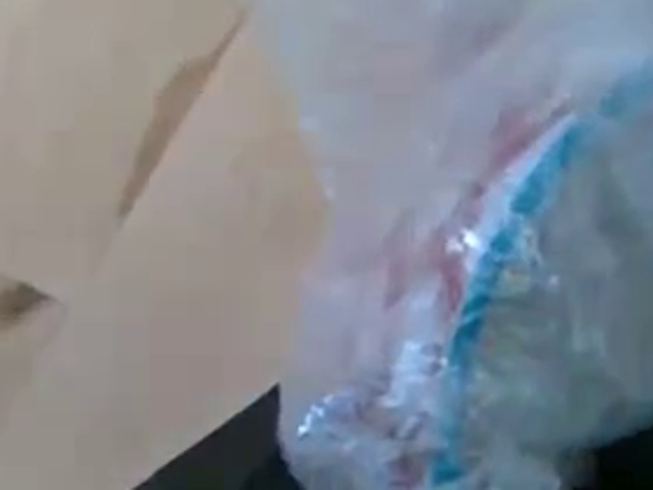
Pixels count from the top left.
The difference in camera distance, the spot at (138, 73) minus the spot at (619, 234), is 9.2 cm.
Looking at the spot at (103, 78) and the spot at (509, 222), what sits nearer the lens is the spot at (509, 222).
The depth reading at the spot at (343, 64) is 17.5 cm.
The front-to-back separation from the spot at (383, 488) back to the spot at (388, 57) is 9.9 cm.
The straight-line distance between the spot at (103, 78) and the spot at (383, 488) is 12.2 cm.
